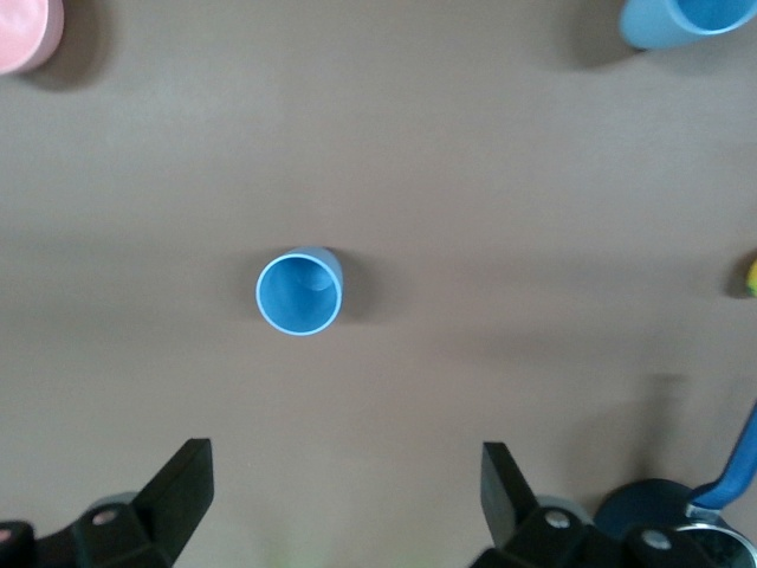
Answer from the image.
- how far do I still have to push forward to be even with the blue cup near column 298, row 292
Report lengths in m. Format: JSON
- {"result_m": 0.348}
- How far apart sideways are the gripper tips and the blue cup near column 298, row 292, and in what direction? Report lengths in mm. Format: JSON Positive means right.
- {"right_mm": -78}
